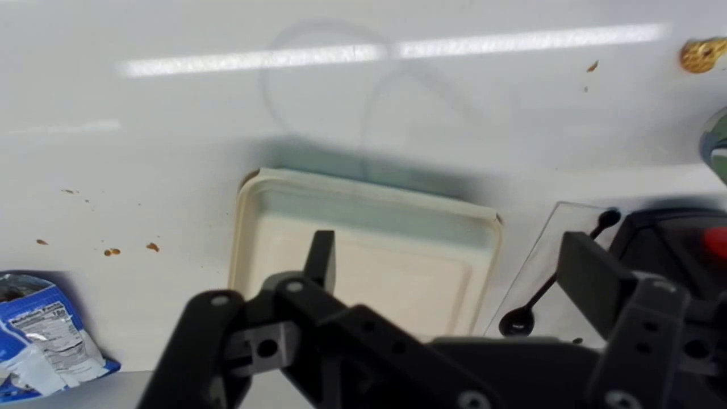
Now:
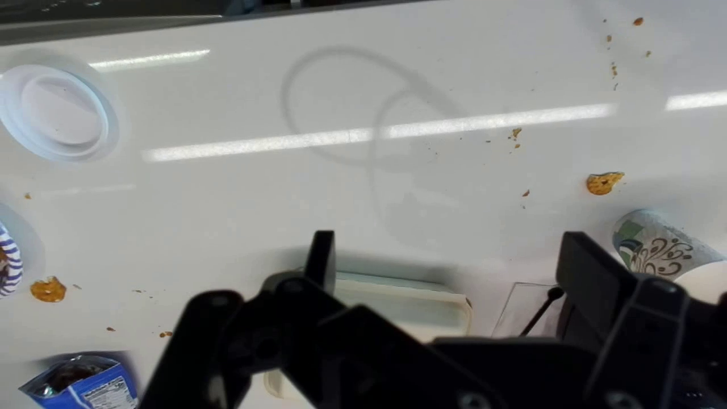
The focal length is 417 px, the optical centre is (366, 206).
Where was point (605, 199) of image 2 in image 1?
[702, 79]
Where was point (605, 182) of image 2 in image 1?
[708, 52]
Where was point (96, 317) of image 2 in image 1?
[20, 225]
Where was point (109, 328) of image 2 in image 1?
[39, 241]
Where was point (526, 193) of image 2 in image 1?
[592, 66]
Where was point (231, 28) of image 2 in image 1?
out of view
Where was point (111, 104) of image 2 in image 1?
out of view
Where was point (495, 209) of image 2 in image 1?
[547, 91]
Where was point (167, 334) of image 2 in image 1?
[113, 252]
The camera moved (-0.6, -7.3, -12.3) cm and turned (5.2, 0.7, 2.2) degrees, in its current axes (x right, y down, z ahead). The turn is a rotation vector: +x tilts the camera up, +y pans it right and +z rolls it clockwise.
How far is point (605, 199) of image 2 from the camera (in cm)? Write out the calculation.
Same point in image 1: (702, 79)
Lens distortion: small
Without the rotation = (702, 79) rotated by (-5.2, -0.7, -2.2) degrees = (682, 108)
Parallax in y = 108 - 199 = -91 px
Pixels from centre = 108 - 206 = -98 px
Depth = (focal length · move down - pixels from centre · move ahead) / parallax = (417 · (-7.3) - (-98) · (-12.3)) / (-91) = (-3044.1 - 1205.4) / (-91) = -4249.5 / (-91) = 46.7 cm
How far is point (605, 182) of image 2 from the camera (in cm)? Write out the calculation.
Same point in image 1: (708, 52)
Lens distortion: small
Without the rotation = (708, 52) rotated by (-5.2, -0.7, -2.2) degrees = (684, 83)
Parallax in y = 83 - 182 = -99 px
Pixels from centre = 83 - 206 = -123 px
Depth = (focal length · move down - pixels from centre · move ahead) / parallax = (417 · (-7.3) - (-123) · (-12.3)) / (-99) = (-3044.1 - 1512.9) / (-99) = -4557 / (-99) = 46.0 cm
